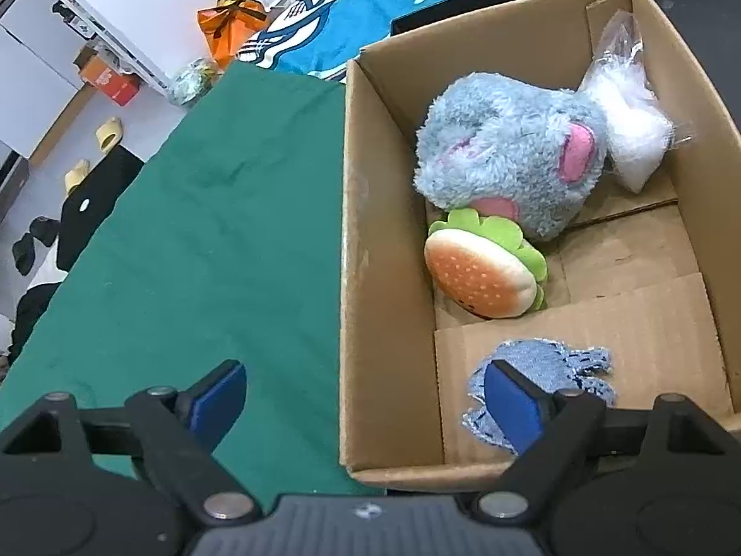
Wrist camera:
the green cloth at (x=216, y=259) is the destination; in depth from the camera, the round burger plush goes farther
Going from the cardboard box at (x=680, y=276) to the round burger plush at (x=483, y=262) in camera left/right, up/down and forward/back terms: 11 cm to the left, 1 cm up and 1 cm forward.
To reach the horizontal middle of the picture, the green cloth at (x=216, y=259) must slide right.
